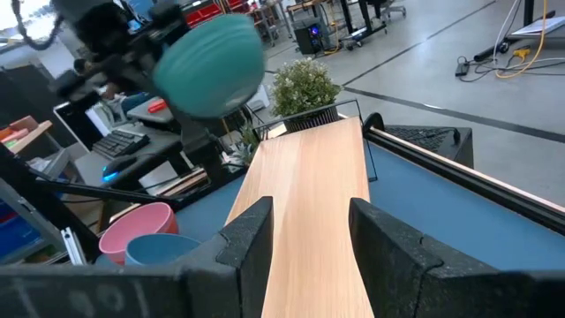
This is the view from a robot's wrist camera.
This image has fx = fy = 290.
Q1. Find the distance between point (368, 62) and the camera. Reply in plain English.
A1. The camera is separated from point (368, 62) by 402.1 centimetres.

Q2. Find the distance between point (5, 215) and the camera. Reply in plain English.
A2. The camera is separated from point (5, 215) by 197.2 centimetres.

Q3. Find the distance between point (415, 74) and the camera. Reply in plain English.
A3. The camera is separated from point (415, 74) by 314.8 centimetres.

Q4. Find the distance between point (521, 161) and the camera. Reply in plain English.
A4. The camera is separated from point (521, 161) by 162.8 centimetres.

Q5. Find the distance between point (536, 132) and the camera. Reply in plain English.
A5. The camera is separated from point (536, 132) by 177.9 centimetres.

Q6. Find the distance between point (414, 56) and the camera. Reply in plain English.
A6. The camera is separated from point (414, 56) by 357.4 centimetres.

